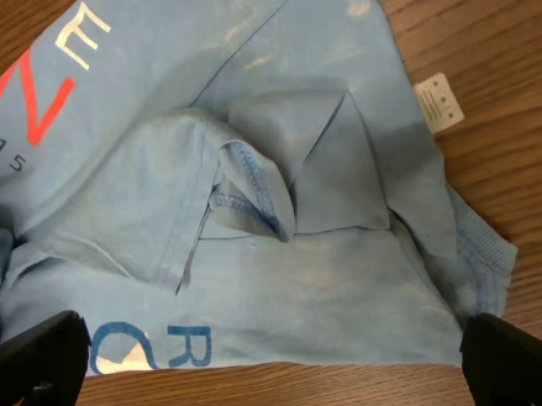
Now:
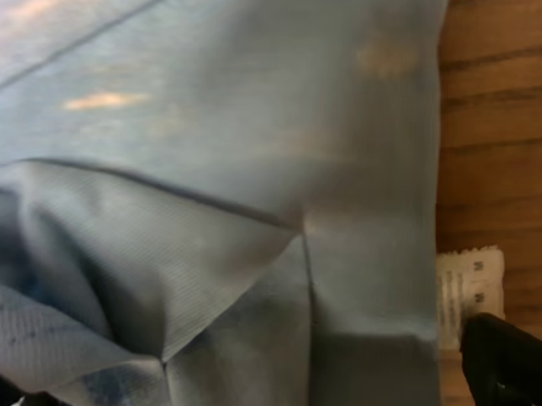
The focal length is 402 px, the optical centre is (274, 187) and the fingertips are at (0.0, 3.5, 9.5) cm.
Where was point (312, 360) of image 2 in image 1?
[373, 153]
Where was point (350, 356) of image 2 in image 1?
[389, 143]
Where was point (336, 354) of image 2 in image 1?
[383, 146]
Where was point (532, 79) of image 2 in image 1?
out of view
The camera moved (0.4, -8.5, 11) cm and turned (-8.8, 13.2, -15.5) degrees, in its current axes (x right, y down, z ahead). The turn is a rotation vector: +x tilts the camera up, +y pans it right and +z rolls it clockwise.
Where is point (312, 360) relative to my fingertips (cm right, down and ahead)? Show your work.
Same point in image 1: (373, 153)
Lens distortion: small
With the camera's turn undone = (373, 153) rotated by (8.8, -13.2, 15.5) degrees = (294, 107)
Disparity in y = 107 − 360 = -253 px
Pixels from centre = 107 − 187 = -80 px
Depth = (focal length × move down − pixels from centre × move ahead) ÷ disparity = (402 × (-8.5) − (-80) × 11) ÷ (-253) = (-3417 − (-880)) ÷ (-253) = -2537 ÷ (-253) = 10.0 cm
Right of the camera = (x − centre x) × depth ÷ focal length = (312 − 274) × 10.0 ÷ 402 = 0.9 cm
Down from the camera = (y − centre y) × depth ÷ focal length = (360 − 187) × 10.0 ÷ 402 = 4.3 cm
Offset = (right, down, depth) − fingertips = (0.9, 4.3, 10.0) − (0.0, 3.5, 9.5) = (0.9, 0.8, 0.5) cm
Between the fingers? maybe
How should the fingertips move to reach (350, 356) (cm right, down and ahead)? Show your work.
Same point in image 1: (389, 143)
Lens distortion: small
With the camera's turn undone = (389, 143) rotated by (8.8, -13.2, 15.5) degrees = (311, 102)
Disparity in y = 102 − 356 = -254 px
Pixels from centre = 102 − 187 = -85 px
Depth = (focal length × move down − pixels from centre × move ahead) ÷ disparity = (402 × (-8.5) − (-85) × 11) ÷ (-254) = (-3417 − (-935)) ÷ (-254) = -2482 ÷ (-254) = 9.8 cm
Right of the camera = (x − centre x) × depth ÷ focal length = (350 − 274) × 9.8 ÷ 402 = 1.9 cm
Down from the camera = (y − centre y) × depth ÷ focal length = (356 − 187) × 9.8 ÷ 402 = 4.1 cm
Offset = (right, down, depth) − fingertips = (1.9, 4.1, 9.8) − (0.0, 3.5, 9.5) = (1.9, 0.6, 0.3) cm
Between the fingers? yes
